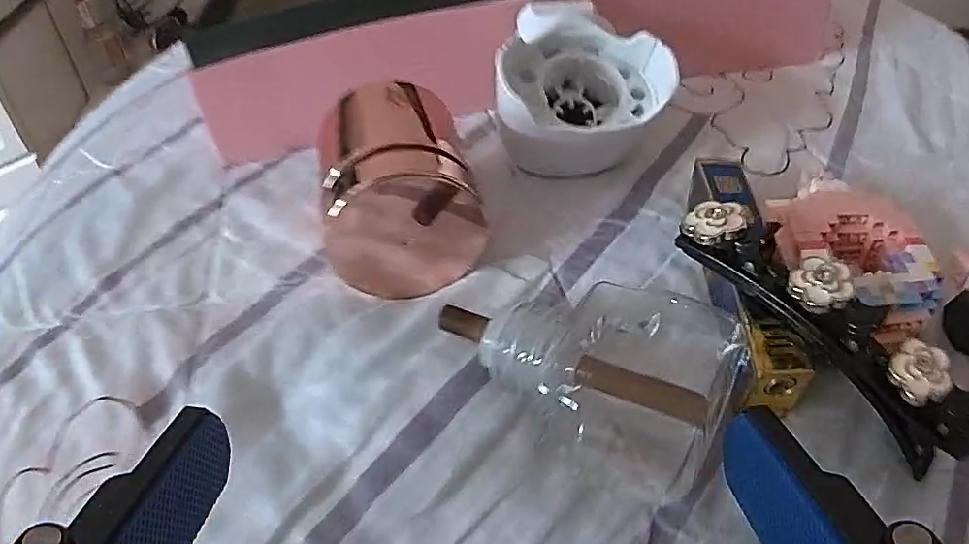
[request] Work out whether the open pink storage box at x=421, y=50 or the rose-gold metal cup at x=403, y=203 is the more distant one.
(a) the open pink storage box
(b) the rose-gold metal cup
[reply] (a)
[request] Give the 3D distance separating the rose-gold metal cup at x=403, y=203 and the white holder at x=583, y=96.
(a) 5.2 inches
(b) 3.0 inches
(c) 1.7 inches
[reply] (b)
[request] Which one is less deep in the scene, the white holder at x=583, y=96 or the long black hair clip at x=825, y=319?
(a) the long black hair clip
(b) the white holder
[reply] (a)
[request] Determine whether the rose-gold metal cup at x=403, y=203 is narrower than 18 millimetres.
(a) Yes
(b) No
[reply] (b)
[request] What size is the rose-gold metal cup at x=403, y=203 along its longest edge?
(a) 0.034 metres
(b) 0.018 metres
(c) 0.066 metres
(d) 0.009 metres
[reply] (c)
